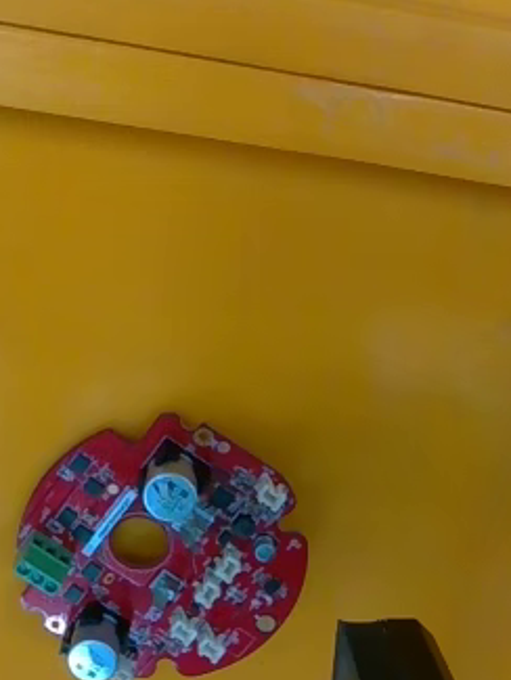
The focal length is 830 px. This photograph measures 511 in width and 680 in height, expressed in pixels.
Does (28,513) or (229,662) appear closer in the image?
(28,513)

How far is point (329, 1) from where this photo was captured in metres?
0.155

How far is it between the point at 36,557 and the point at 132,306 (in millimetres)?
86

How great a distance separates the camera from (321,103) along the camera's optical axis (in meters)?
0.162

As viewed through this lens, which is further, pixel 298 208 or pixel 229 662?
pixel 229 662

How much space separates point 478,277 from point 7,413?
150 mm

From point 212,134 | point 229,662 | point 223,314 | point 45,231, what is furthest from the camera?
point 229,662

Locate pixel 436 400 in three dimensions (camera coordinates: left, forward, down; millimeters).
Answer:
(-57, 273, 19)

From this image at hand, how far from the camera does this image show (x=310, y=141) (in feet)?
0.541

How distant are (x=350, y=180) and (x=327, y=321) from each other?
44 millimetres

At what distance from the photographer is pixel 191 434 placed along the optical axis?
25.6 centimetres

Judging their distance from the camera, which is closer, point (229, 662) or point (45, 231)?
point (45, 231)

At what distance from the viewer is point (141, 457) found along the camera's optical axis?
0.841 feet

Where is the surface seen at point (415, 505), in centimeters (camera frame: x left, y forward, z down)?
(-5.3, 28.9, 5.5)

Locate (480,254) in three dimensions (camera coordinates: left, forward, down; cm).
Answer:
(-6.7, 25.4, -2.6)

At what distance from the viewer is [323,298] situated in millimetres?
251

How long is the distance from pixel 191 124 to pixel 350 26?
0.118ft

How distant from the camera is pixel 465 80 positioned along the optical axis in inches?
6.54

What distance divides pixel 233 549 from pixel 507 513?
0.320 feet

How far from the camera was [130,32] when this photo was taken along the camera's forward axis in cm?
15.0

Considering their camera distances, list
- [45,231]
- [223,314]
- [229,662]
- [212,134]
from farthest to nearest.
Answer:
[229,662]
[223,314]
[45,231]
[212,134]

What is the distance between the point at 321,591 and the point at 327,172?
0.148 m

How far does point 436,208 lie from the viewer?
0.806 ft
